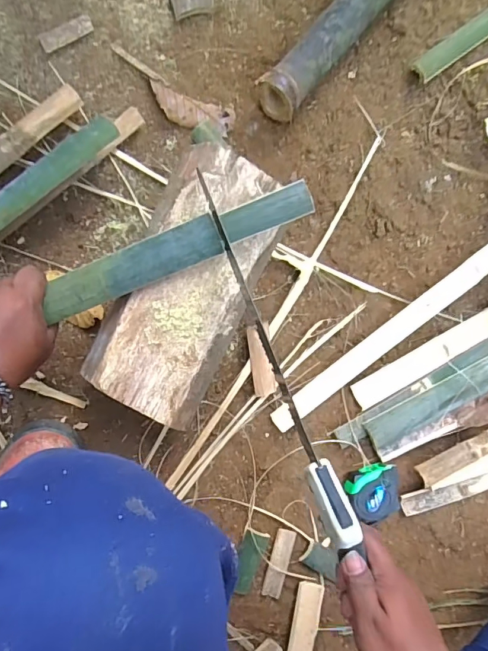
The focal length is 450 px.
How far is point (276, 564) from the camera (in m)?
0.61
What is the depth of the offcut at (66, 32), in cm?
52.4
